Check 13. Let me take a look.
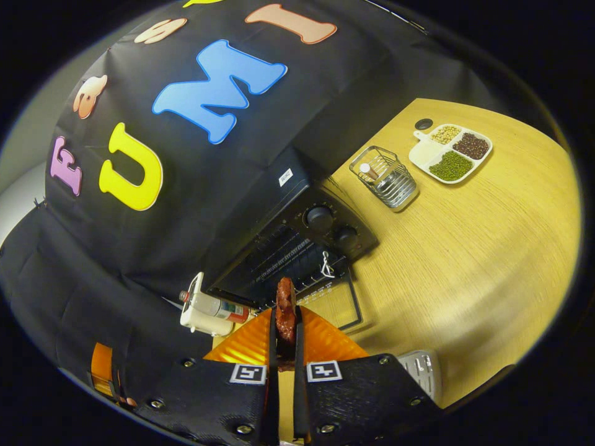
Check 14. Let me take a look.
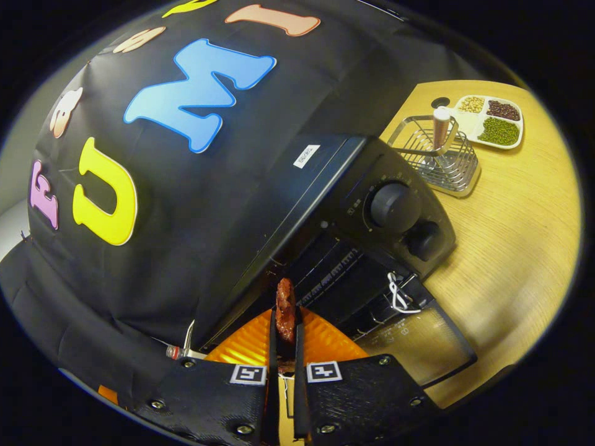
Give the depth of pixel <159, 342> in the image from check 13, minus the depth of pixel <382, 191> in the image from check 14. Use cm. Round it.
63
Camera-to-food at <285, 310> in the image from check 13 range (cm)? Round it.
11
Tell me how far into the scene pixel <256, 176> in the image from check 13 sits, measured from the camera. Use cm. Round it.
59
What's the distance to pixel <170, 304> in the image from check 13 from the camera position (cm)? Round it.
75
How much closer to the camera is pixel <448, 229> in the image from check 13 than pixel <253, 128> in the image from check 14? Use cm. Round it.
16
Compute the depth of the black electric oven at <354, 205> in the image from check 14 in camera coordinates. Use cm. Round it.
12
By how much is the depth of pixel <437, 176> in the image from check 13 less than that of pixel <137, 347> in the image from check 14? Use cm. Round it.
17
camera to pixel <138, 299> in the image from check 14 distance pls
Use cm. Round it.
48
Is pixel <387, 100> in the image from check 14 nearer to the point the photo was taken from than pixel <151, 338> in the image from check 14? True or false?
true
